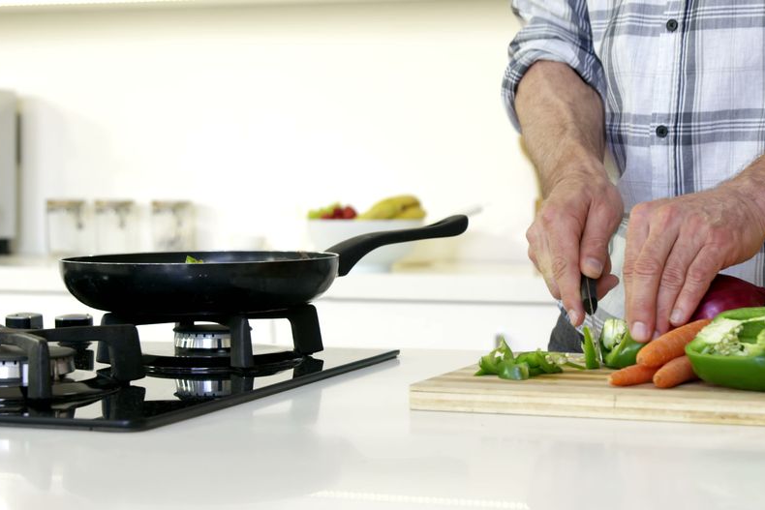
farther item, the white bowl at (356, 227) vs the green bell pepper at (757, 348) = the white bowl
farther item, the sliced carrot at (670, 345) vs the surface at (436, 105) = the surface at (436, 105)
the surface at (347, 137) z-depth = 3.33 m
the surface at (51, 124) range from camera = 3.54 m
